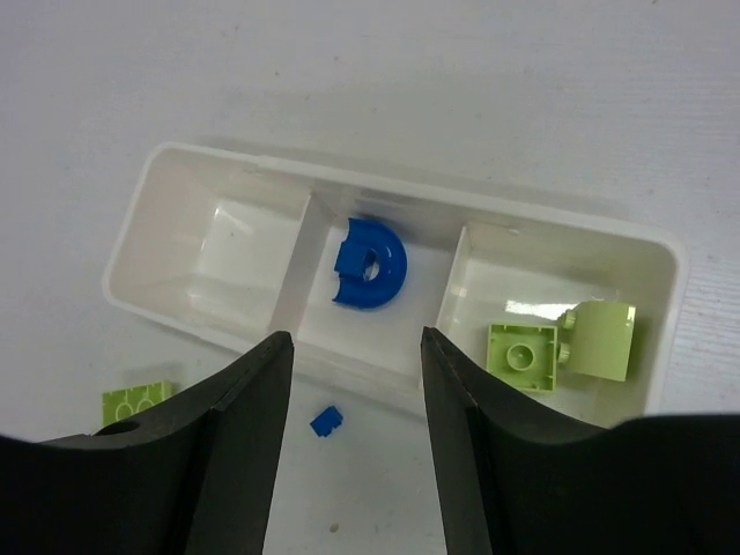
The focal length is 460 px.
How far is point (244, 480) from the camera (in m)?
0.093
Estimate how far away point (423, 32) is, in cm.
29.6
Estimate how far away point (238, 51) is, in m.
0.337
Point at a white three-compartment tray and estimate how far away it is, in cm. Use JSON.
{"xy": [224, 254], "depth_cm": 30.3}
